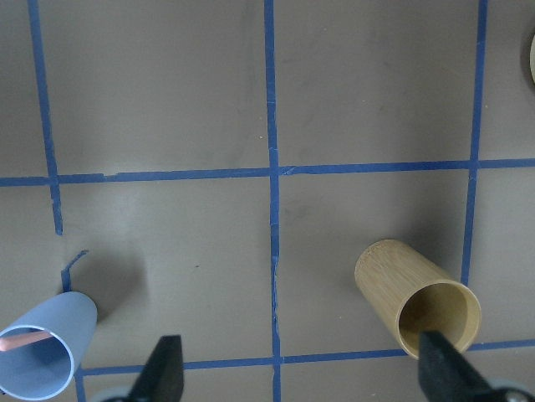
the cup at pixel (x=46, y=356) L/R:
left
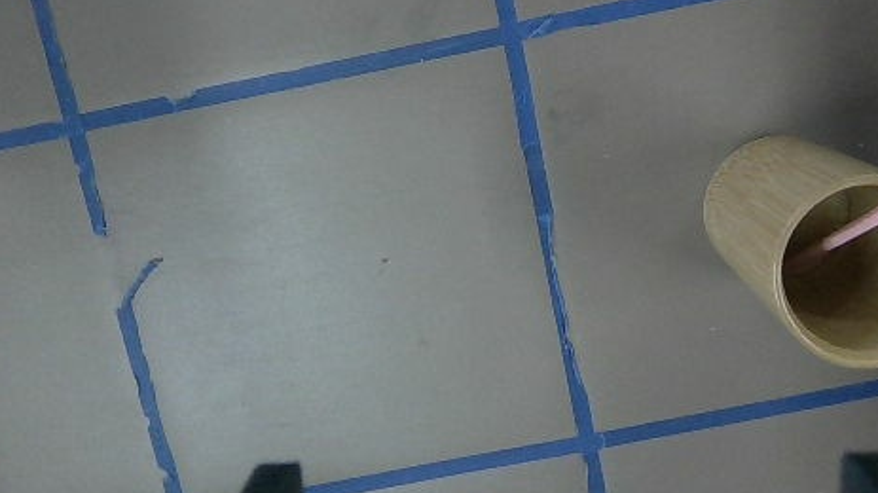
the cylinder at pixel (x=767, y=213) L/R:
right
